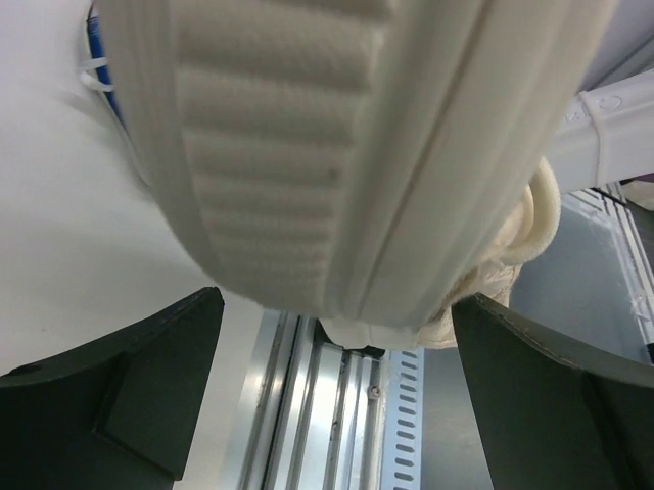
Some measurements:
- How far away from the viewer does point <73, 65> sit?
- Looking through the camera, point <73, 65> is about 39.1 centimetres away.
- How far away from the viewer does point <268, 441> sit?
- Looking through the camera, point <268, 441> is about 30.8 centimetres away.
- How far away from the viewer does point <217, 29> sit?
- Looking through the camera, point <217, 29> is about 5.8 centimetres away.
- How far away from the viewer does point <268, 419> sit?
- Looking through the camera, point <268, 419> is about 31.5 centimetres away.
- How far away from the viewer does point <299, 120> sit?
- Looking through the camera, point <299, 120> is about 6.4 centimetres away.
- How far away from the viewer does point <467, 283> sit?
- Looking through the camera, point <467, 283> is about 13.2 centimetres away.
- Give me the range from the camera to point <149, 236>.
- The distance between the lens and point <149, 236> is 34.2 centimetres.
